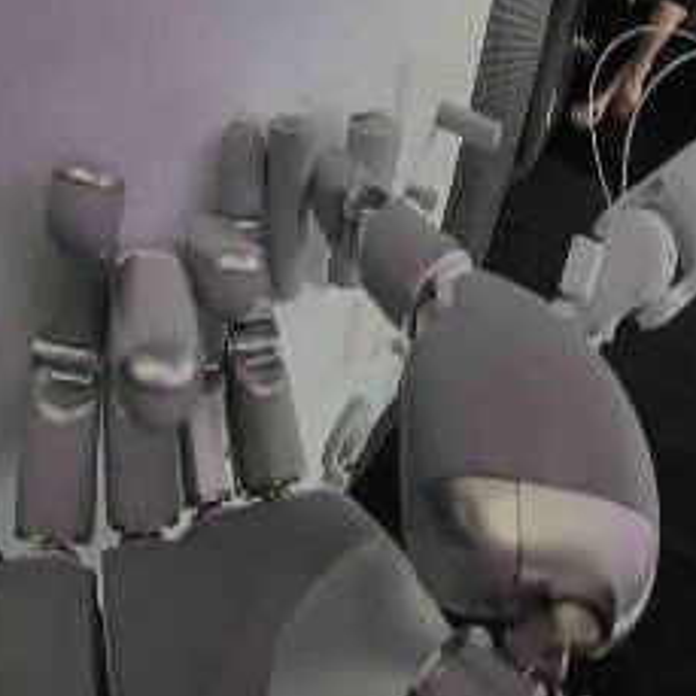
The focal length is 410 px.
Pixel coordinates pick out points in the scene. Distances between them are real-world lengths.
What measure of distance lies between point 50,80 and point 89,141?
0.016 metres

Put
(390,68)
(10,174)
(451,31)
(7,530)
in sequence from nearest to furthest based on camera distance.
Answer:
(10,174) < (7,530) < (390,68) < (451,31)

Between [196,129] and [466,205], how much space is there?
0.408 meters

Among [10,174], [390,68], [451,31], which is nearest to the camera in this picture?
[10,174]

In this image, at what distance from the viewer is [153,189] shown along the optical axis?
102mm

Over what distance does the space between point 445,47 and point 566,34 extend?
4.532 feet

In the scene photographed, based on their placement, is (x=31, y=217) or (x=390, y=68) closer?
(x=31, y=217)

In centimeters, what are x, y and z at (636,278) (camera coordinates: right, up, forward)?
(28.6, 4.3, 34.6)

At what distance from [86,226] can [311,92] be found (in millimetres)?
97

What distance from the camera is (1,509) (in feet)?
0.321

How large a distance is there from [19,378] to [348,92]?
0.150 metres

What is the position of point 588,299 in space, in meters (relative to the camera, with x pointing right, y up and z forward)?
(0.250, 0.032, 0.384)

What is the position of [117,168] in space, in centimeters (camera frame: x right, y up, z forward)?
(-6.0, 3.6, 8.9)

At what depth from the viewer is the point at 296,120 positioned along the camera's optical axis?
127mm

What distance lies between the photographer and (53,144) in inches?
2.84

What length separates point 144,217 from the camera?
103 millimetres

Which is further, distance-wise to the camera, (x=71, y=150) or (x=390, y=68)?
(x=390, y=68)

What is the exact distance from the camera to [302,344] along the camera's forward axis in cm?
22.2

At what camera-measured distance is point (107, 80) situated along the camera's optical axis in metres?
0.077

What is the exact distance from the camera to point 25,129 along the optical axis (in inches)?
2.56

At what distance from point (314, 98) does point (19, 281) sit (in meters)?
0.115

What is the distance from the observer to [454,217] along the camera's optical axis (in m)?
0.425

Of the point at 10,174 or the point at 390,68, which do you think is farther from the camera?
the point at 390,68
